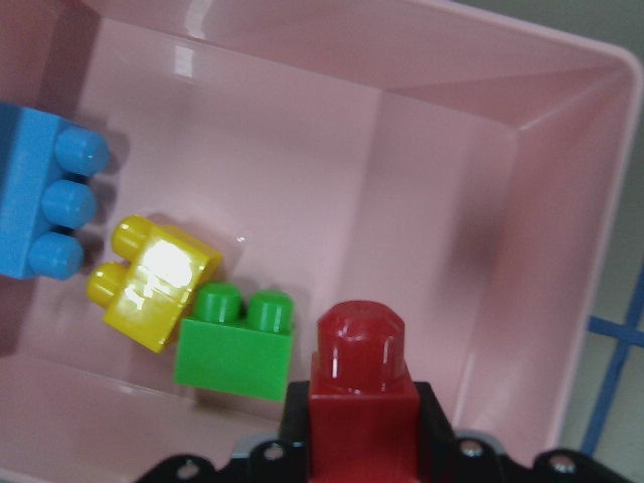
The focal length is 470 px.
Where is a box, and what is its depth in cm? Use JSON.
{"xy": [419, 156], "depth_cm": 28.9}
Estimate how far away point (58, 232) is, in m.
0.28
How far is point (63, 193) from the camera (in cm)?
26.3
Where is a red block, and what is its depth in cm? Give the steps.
Location: (363, 397)
Endpoints: (310, 391), (417, 391)
Apparent size = 417 - 310 = 107 px
Physical size: about 3.0 cm
Depth = focal length * physical size / apparent size = 470 * 3.0 / 107 = 13.2 cm
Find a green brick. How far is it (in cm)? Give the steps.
Location: (233, 352)
Endpoints: (180, 330), (291, 348)
Apparent size = sqrt((291 - 180)^2 + (348 - 330)^2) = 112 px
Physical size: about 6.3 cm
Depth = focal length * physical size / apparent size = 470 * 6.3 / 112 = 26.4 cm
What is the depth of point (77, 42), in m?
0.29
